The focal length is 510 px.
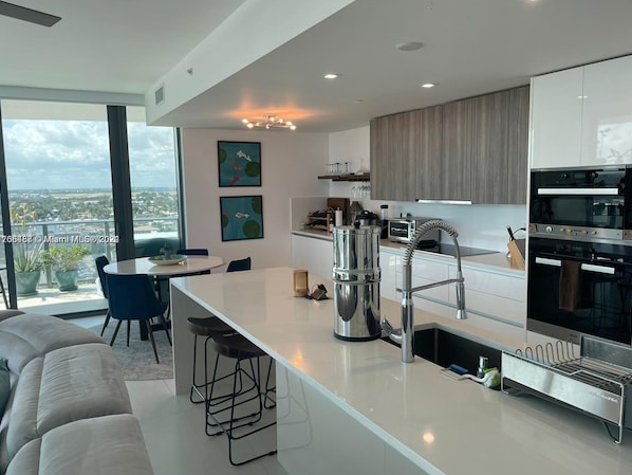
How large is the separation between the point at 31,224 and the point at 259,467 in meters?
4.50

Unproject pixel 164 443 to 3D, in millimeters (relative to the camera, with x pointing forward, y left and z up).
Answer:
(3121, 932, -1266)

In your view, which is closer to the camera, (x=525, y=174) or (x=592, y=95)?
(x=592, y=95)

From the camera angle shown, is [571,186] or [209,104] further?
[209,104]

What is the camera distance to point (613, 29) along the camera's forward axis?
248 cm

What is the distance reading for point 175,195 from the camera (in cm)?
648

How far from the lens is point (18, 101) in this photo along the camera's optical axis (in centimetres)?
567

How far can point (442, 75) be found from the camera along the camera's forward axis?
3.49 meters

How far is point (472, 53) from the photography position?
2.91 meters

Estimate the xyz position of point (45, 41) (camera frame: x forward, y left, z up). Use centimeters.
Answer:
(383, 202, 146)

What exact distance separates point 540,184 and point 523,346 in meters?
1.95

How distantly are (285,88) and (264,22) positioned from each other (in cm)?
94

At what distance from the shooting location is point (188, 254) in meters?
5.85

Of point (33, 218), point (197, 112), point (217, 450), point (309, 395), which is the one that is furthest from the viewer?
point (33, 218)

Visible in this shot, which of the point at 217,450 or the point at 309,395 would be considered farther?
the point at 217,450

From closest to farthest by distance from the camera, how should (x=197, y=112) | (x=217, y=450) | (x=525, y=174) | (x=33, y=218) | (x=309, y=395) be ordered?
1. (x=309, y=395)
2. (x=217, y=450)
3. (x=525, y=174)
4. (x=197, y=112)
5. (x=33, y=218)

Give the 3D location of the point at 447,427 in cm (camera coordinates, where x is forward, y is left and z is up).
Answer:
(131, -34, -49)

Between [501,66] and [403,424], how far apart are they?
8.72 ft

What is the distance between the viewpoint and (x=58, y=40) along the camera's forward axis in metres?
3.80

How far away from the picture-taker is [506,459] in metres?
1.15

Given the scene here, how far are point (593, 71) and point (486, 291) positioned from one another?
1754 mm

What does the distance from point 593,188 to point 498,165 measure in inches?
39.9

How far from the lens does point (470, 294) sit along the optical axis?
13.7ft
